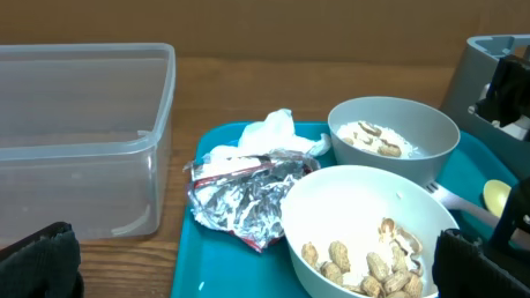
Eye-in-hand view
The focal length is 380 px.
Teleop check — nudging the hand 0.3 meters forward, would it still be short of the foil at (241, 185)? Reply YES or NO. NO
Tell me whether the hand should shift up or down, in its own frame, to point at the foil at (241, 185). down
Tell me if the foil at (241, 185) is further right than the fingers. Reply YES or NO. NO
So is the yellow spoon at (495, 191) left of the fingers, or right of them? right
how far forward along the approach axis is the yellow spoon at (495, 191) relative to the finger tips 19.9 centimeters
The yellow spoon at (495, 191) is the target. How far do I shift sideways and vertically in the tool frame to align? 21.5 centimeters to the right, 14.0 centimeters down
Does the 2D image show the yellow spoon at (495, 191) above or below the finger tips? above
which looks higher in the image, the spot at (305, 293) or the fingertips the fingertips
